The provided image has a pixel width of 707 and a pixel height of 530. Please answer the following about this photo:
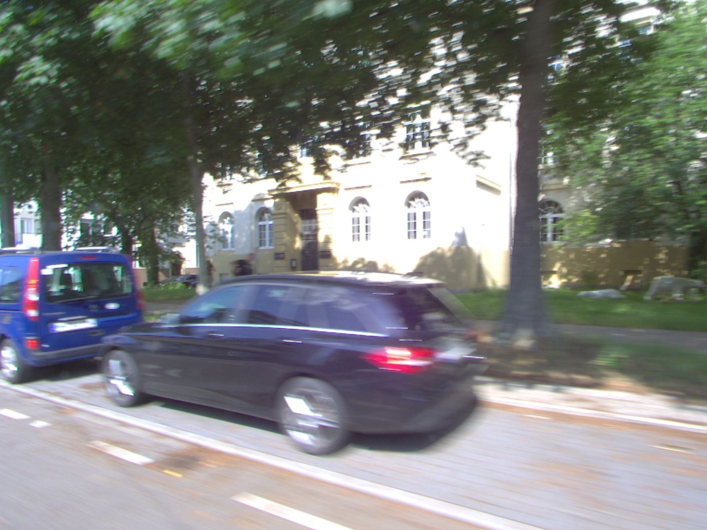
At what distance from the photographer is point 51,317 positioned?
21.9 ft

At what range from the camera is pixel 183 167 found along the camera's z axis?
53.2 ft

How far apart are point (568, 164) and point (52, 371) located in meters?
10.4

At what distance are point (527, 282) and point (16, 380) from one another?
7.30 meters

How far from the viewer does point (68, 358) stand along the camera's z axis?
6.80 m

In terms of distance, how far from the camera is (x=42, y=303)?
21.8 ft

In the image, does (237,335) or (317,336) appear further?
(237,335)

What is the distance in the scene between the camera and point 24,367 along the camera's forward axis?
21.9 ft

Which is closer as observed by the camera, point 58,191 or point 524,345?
point 524,345

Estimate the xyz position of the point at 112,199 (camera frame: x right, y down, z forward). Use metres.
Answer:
(-10.45, -2.75, 21.21)

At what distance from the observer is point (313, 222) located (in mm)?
25971

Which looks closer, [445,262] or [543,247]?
[543,247]

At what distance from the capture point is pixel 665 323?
9.06m

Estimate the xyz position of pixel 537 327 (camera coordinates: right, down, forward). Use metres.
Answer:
(2.73, 0.90, 6.72)

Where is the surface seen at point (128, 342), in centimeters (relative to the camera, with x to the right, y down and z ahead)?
(-249, 84, 537)

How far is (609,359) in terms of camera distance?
5.72m

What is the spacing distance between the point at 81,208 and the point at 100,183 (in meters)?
8.66

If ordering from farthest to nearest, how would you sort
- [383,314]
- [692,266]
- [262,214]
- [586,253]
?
[262,214] > [586,253] > [692,266] > [383,314]

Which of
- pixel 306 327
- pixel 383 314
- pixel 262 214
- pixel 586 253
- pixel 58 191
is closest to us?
pixel 383 314

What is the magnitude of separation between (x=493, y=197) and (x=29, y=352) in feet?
69.8

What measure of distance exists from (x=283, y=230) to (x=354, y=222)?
12.8 feet

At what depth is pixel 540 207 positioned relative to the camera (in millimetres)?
6718

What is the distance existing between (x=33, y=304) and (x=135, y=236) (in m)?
16.5
